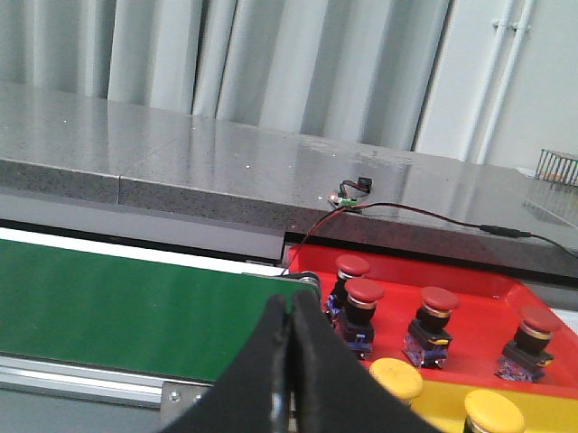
Report the point-to-point distance between the point at <414, 418> and the point at <449, 37>. Answer in centimeters. Just the number. 121.7
Report the point-to-point distance between the point at <408, 145> and the point at <48, 19>. Answer in centimeters. Just the number. 97.3
Report the point-to-point distance between the point at <258, 313> and the point at <500, 243>. Answer in centimeters. Just the number. 37.8
Depth reading at the point at <500, 243> in centimeters? Just the number. 58.9
Quick one: depth of the point at <529, 115> in centimeters? Just the number. 115.9
Could you check which is nearer to the camera, the point at <414, 418> or the point at <408, 145>? point at <414, 418>
Which has the larger depth value, the point at <258, 313> or the point at <48, 19>? point at <48, 19>
